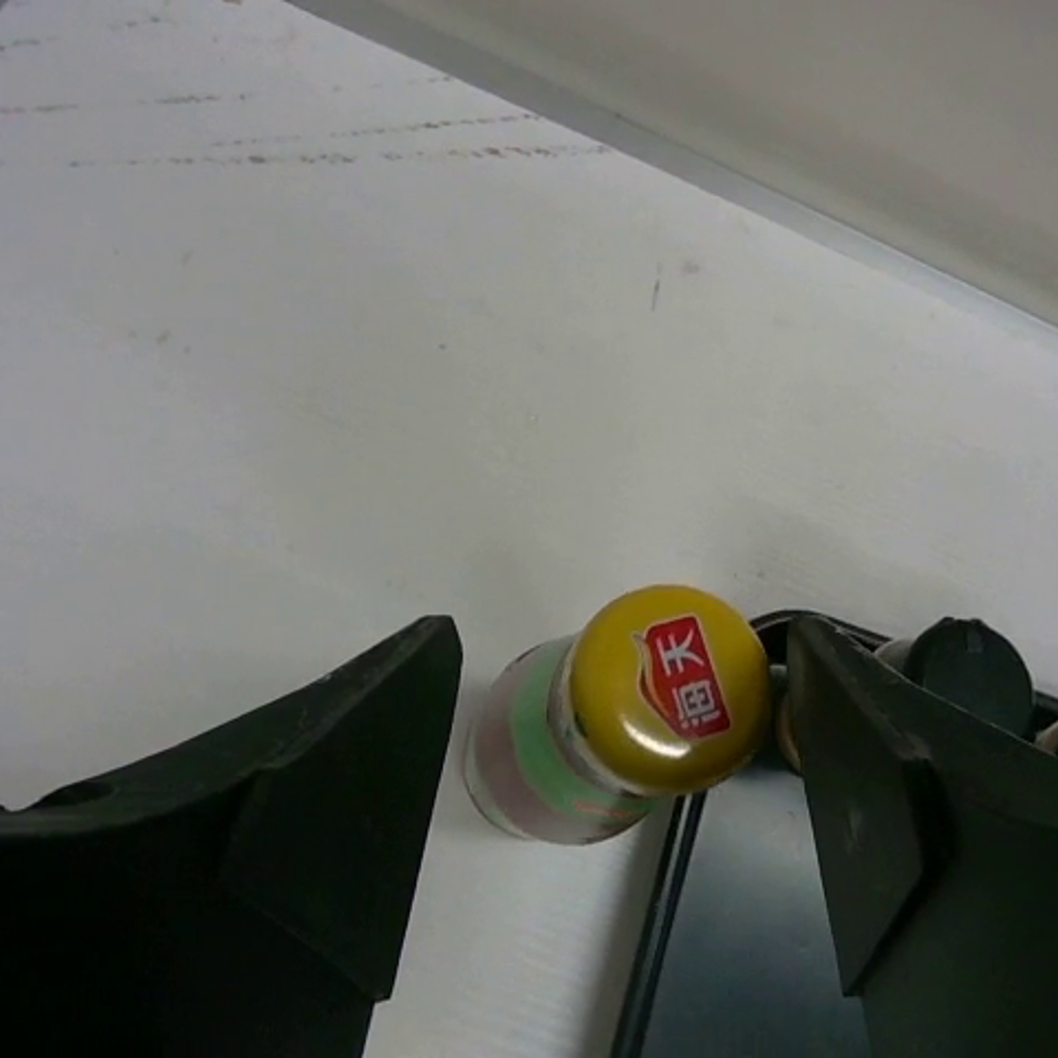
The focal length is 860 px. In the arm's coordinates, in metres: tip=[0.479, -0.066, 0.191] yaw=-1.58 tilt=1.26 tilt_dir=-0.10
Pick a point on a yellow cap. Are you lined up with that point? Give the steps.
Yellow cap: pixel (671, 688)
Going straight down, the gripper lands at: (619, 636)
Offset right in the image ≈ 0.005 m
Offset up in the image ≈ -0.012 m
Image right, in the arm's axes = (cos(yaw), sin(yaw)) = (cos(-1.58), sin(-1.58)) = (-0.009, -1.000)
Image up, in the arm's axes = (-sin(yaw), cos(yaw)) = (1.000, -0.009)
Move = offset right × image right + offset up × image up = 0.005 × (-0.009, -1.000) + (-0.012) × (1.000, -0.009) = (-0.012, -0.005) m
Target = tip + move = (0.479, -0.066) + (-0.012, -0.005) = (0.467, -0.071) m
Distance to move = √((-0.012)² + (-0.005)²) = 0.013 m
Lined up (within 0.02 m)? 0.013 < 0.02, so yes
